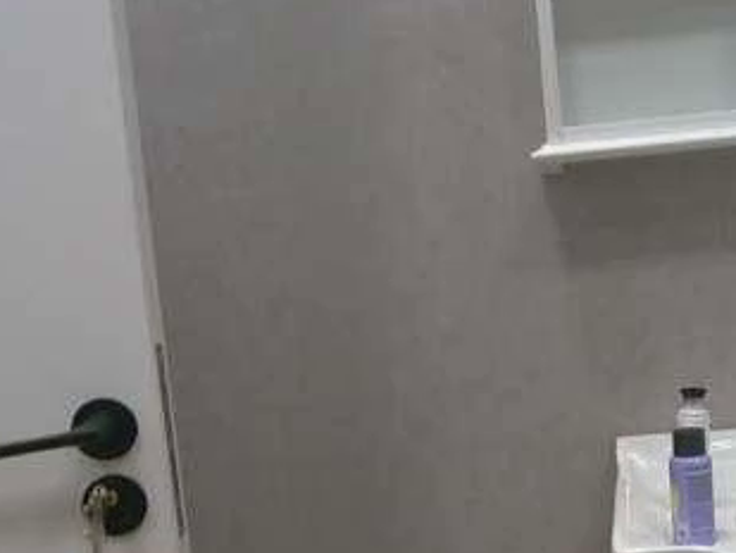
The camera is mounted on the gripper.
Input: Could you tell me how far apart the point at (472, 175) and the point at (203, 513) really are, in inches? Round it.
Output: Around 24 inches.
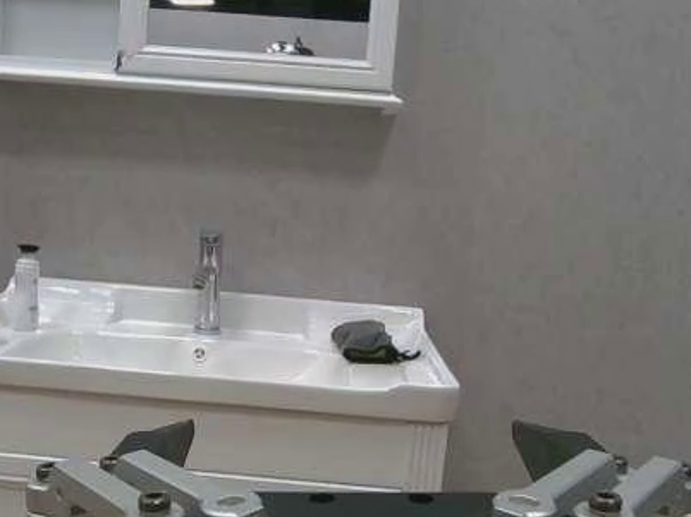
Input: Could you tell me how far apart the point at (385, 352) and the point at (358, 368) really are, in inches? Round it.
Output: Around 2 inches.
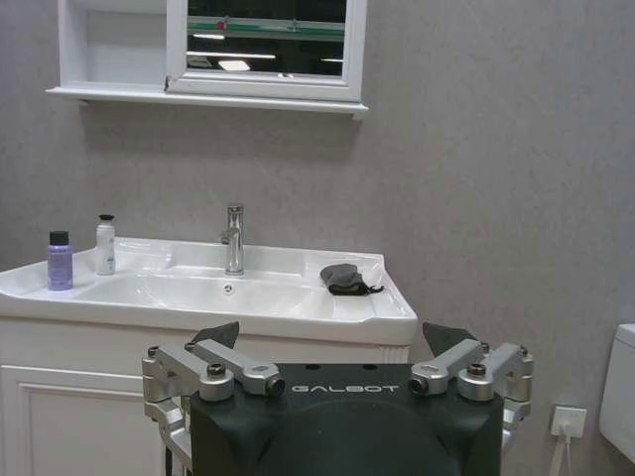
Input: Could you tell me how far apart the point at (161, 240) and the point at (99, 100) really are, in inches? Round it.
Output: Around 16 inches.
